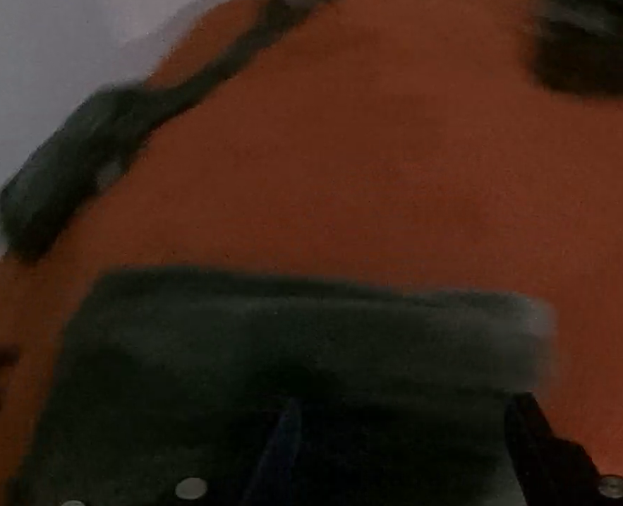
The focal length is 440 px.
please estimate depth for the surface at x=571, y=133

It's roughly 304 mm from the lens.

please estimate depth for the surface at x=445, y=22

It's roughly 486 mm from the lens.

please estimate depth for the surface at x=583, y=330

It's roughly 218 mm from the lens.

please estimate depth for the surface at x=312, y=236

It's roughly 373 mm from the lens.

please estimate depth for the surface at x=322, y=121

It's roughly 472 mm from the lens.

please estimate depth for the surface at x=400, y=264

It's roughly 313 mm from the lens.

